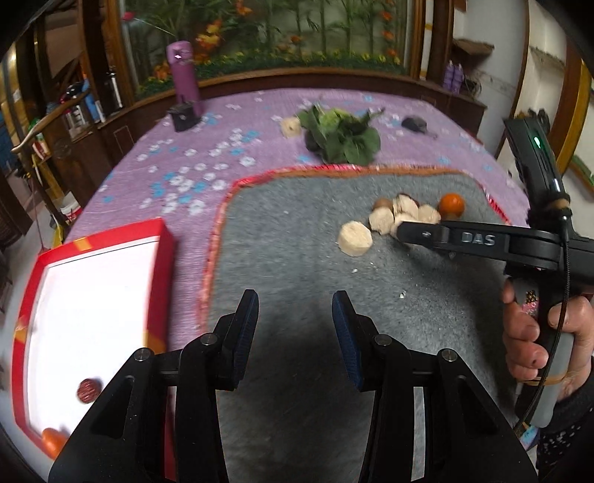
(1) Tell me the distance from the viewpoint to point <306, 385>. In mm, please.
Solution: 137 millimeters, roughly.
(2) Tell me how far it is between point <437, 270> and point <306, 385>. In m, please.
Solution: Roughly 0.16 meters.
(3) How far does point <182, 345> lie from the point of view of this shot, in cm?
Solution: I'd estimate 16 centimeters.
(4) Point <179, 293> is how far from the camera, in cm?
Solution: Its depth is about 19 centimeters.
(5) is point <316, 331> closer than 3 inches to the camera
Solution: No
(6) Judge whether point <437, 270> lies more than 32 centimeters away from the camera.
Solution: No
